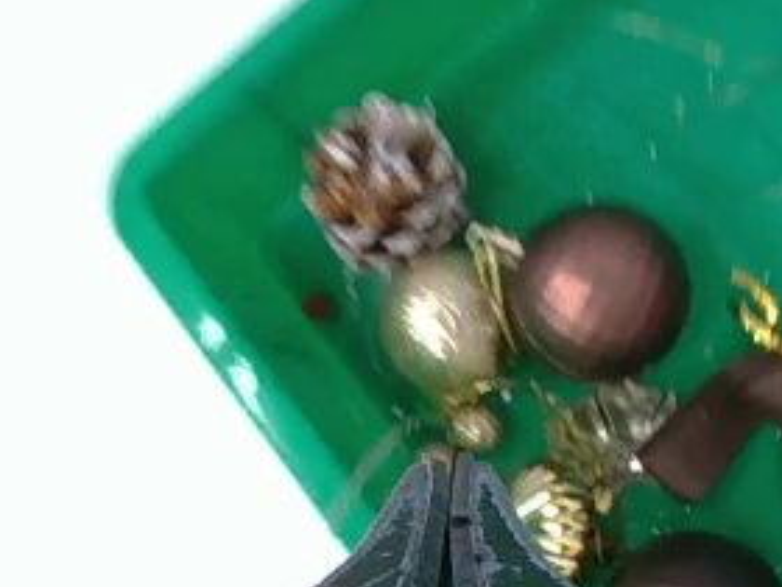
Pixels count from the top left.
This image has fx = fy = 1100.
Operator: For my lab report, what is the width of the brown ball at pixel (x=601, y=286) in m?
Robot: 0.044 meters.
